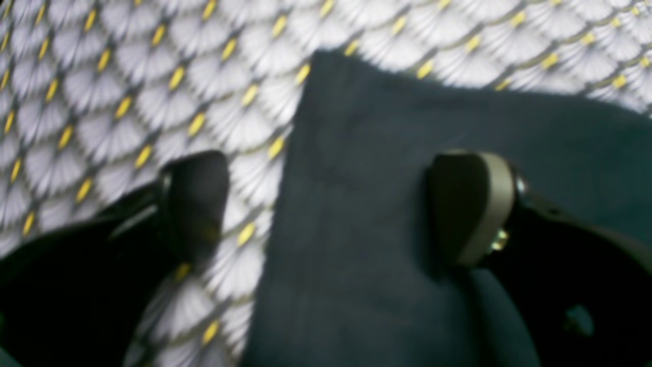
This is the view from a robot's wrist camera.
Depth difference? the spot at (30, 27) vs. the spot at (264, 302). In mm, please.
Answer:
26 mm
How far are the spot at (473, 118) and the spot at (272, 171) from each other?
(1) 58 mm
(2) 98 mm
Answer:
(2)
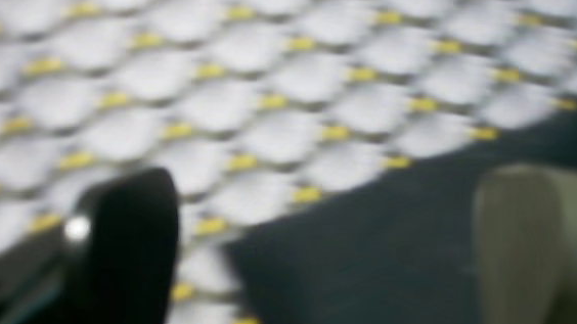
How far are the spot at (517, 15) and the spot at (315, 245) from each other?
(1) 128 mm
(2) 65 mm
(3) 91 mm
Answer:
(1)
